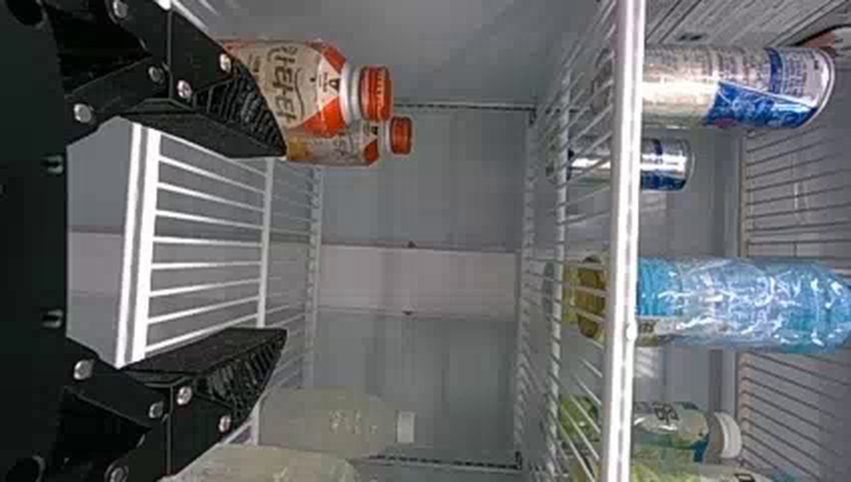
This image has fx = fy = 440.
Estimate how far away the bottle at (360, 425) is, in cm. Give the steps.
Physical span ≈ 15.0 cm
Opposite edges: (266, 409), (412, 435)
Apparent span = √((412 − 266)² + (435 − 409)²) = 148 px
Depth = focal length × physical span / apparent span = 440 × 15.0 / 148 = 44.6 cm
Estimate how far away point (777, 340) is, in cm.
28.4
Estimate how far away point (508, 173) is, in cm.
59.2
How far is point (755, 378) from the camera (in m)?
0.536
